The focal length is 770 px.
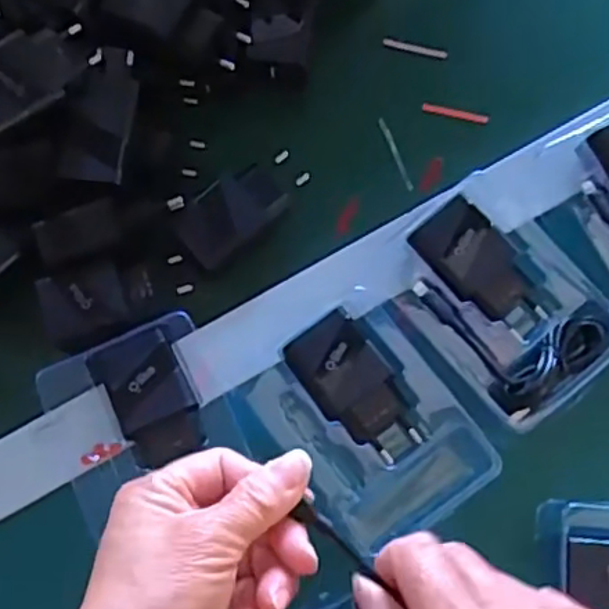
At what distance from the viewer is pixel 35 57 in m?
0.400

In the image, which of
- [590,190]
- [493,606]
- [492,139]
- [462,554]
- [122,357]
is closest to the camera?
[493,606]

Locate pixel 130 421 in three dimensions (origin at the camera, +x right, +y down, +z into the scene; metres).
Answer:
(-0.089, 0.060, 0.389)

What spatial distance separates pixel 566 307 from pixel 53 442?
0.284 metres

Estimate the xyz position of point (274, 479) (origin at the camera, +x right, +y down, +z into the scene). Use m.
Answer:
(-0.012, 0.071, 0.308)

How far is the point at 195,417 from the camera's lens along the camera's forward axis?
0.391m

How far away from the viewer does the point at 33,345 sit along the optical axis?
42.5 cm

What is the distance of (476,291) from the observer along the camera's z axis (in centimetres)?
41.6

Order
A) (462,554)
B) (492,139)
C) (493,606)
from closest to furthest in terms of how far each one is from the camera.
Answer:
(493,606)
(462,554)
(492,139)

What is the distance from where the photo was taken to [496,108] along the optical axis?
0.487 meters

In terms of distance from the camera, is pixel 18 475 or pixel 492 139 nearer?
pixel 18 475

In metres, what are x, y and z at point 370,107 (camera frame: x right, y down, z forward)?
(0.039, -0.118, 0.477)

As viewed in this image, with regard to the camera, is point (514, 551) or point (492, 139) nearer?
point (514, 551)

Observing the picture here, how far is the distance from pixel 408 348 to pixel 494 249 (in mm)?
72

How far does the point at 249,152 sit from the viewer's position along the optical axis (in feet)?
1.490

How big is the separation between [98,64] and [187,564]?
0.939 ft

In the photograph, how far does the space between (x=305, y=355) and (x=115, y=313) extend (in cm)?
10.6

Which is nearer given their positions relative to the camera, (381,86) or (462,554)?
(462,554)

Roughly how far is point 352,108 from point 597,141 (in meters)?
0.138

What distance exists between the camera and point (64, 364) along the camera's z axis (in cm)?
39.3

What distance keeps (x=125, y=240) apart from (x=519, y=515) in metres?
0.261

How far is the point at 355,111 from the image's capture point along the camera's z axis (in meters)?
0.474

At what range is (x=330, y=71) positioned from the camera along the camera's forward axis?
18.81 inches
